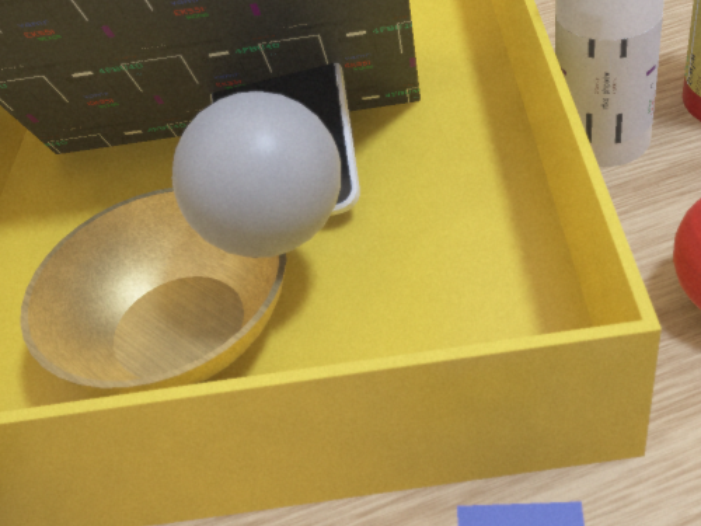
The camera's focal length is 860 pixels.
Between the ball at (257,174) and the bowl at (145,300), how far is it?
Answer: 0.118 metres.
What is the depth value of the spot at pixel (62,514)?
Answer: 0.324 metres.
how far away is the spot at pixel (553,349) from the camera in this shot
Answer: 0.267 metres.
How much farther than the spot at pixel (438,418) is the bowl at (145,300) from the camera?
Answer: 0.112 metres.
I want to know how far the spot at pixel (62,514) is from the bottle at (611,25).
Answer: 0.294 metres.
Any idea how far the spot at pixel (279,307) is from the spot at pixel (126,268)?
Answer: 0.075 metres.
What's the depth to the bottle at (611,25)?
Answer: 0.365 metres.
Who is nearer to the camera, the ball at (257,174) or the spot at pixel (126,268)?
Answer: The ball at (257,174).
